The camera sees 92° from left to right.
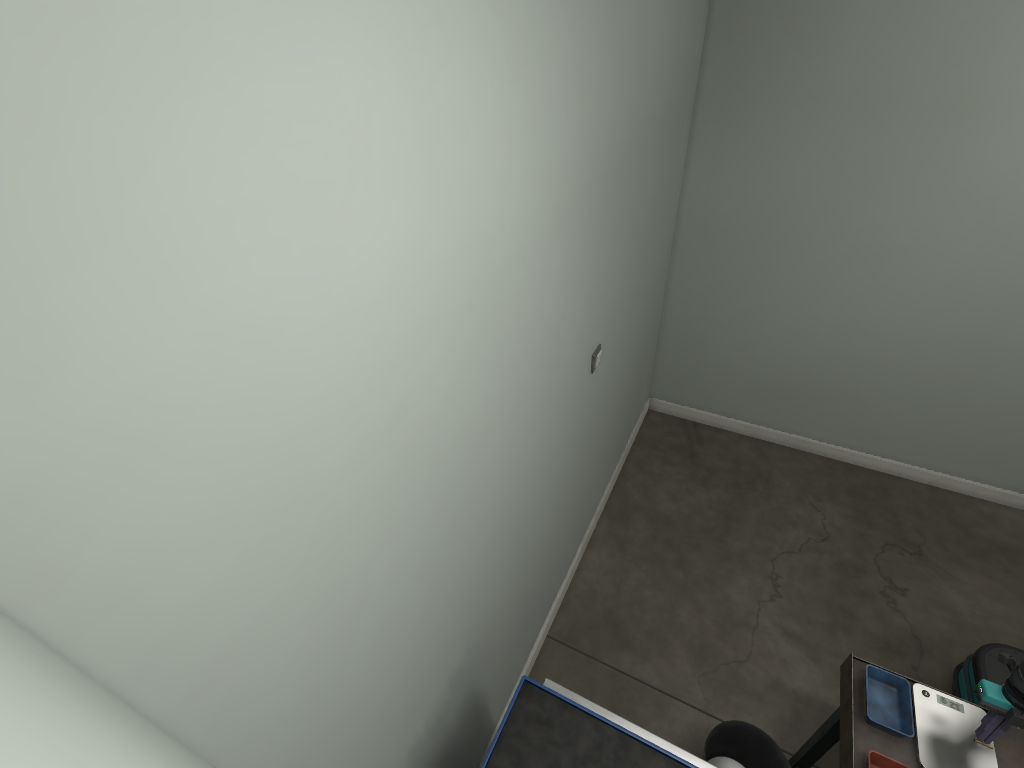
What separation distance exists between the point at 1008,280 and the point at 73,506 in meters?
3.134

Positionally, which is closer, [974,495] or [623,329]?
[623,329]

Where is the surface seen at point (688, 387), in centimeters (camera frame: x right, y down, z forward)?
(115.3, 2.3, 324.9)

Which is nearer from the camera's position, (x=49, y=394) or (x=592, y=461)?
(x=49, y=394)

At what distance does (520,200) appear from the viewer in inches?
40.23

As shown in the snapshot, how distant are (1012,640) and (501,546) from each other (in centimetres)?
243.2

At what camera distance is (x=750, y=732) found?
1774mm

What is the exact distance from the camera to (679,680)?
2.128 metres

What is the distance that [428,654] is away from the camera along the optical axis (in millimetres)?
1183

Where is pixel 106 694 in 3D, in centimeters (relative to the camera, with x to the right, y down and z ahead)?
(-34.5, 26.4, 42.3)

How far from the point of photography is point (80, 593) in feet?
1.479

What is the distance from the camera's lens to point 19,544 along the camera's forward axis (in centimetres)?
40.0

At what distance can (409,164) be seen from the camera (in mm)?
697

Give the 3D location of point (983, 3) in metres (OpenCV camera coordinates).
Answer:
(1.667, -1.345, 1.759)

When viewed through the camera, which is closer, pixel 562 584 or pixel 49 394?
pixel 49 394

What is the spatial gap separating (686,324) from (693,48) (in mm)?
1428

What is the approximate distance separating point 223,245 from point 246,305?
65 mm

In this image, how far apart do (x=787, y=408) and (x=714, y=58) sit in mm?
1942

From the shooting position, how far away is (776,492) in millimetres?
2871

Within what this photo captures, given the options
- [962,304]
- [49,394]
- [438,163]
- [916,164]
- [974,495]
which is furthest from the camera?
[974,495]

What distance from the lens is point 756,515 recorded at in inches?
108.50

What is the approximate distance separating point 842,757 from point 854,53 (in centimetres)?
245.1

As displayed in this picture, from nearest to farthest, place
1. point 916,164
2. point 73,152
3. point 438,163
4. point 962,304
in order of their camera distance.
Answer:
point 73,152
point 438,163
point 916,164
point 962,304
